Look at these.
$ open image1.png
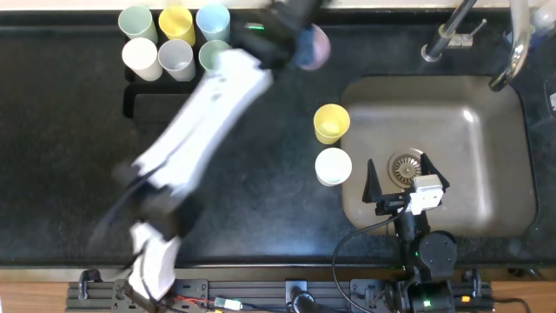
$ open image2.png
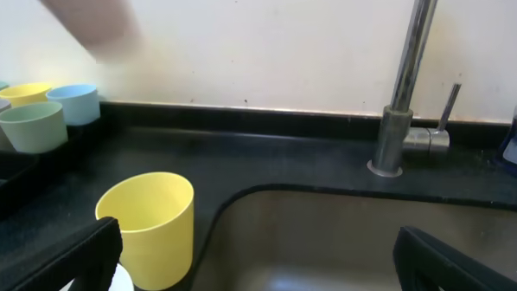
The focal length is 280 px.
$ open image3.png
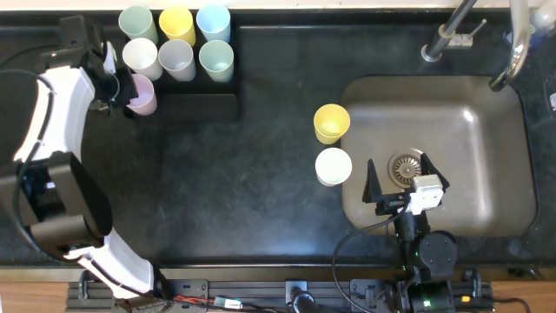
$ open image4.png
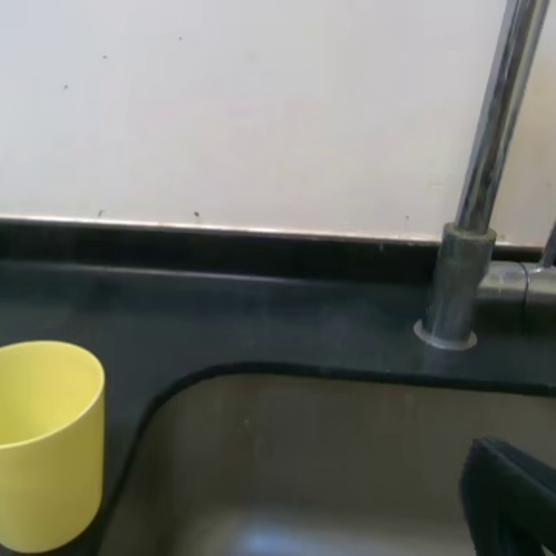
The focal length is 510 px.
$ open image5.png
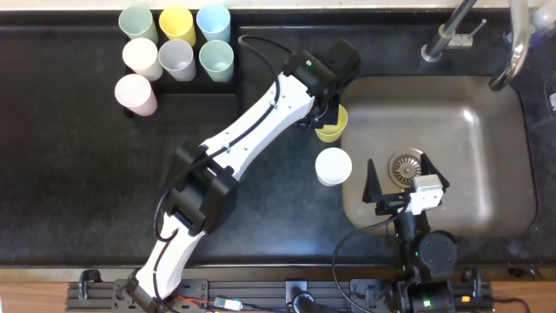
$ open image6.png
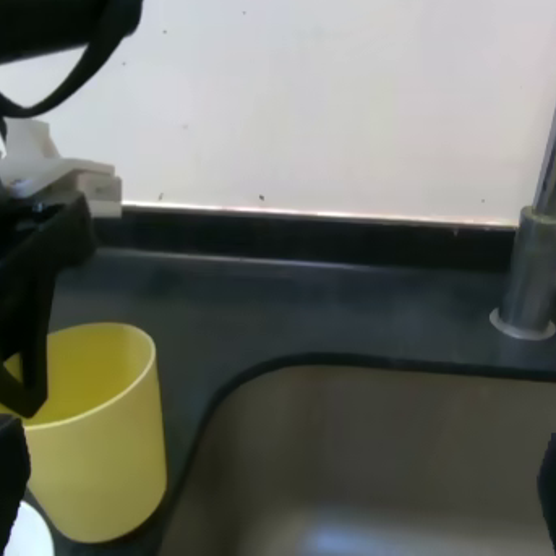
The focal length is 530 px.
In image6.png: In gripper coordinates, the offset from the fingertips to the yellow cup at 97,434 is 7.7 centimetres left, 8.2 centimetres down and 7.7 centimetres forward.
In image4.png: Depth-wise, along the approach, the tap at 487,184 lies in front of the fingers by 26.4 centimetres.
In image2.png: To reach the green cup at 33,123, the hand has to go left.
